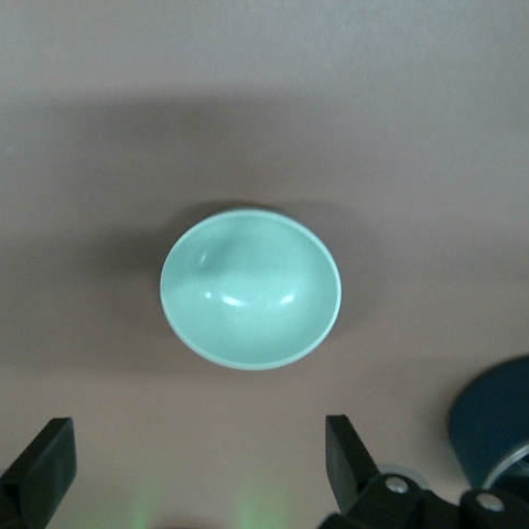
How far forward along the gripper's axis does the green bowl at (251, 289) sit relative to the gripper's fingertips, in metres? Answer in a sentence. Along the gripper's pointing direction, the green bowl at (251, 289) lies ahead of the fingertips by 0.209 metres.
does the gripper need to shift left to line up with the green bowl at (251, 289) no
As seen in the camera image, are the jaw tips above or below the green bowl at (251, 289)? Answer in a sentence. The jaw tips appear below the green bowl at (251, 289) in the camera image.
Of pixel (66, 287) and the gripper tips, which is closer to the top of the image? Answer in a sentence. Pixel (66, 287) is closer to the top edge than the gripper tips.
